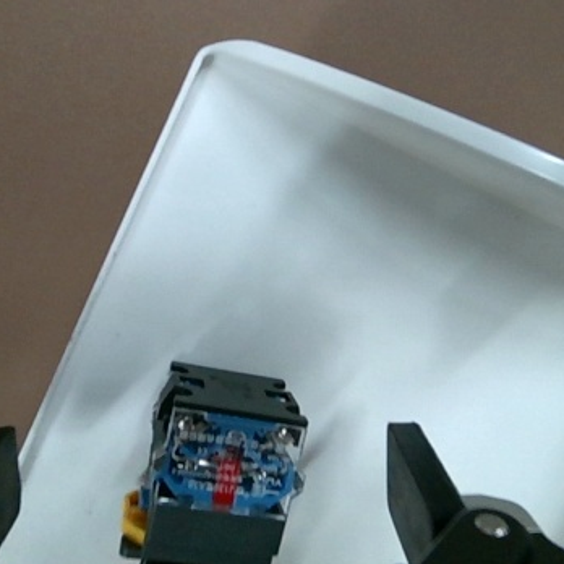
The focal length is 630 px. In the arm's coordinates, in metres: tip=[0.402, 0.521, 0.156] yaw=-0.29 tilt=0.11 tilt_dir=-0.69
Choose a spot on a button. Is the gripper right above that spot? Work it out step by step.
Button: at (227, 462)
Going straight down, the gripper lands at: (202, 435)
Offset right in the image ≈ 0.005 m
Offset up in the image ≈ 0.004 m
Image right, in the arm's axes = (cos(yaw), sin(yaw)) = (cos(-0.29), sin(-0.29)) = (0.958, -0.286)
Image up, in the arm's axes = (-sin(yaw), cos(yaw)) = (0.286, 0.958)
Move = offset right × image right + offset up × image up = 0.005 × (0.958, -0.286) + 0.004 × (0.286, 0.958) = (0.006, 0.002) m
Target = tip + move = (0.402, 0.521) + (0.006, 0.002) = (0.408, 0.523) m
Distance to move = √(0.006² + 0.002²) = 0.006 m
Lined up (within 0.02 m)? 0.006 < 0.02, so yes
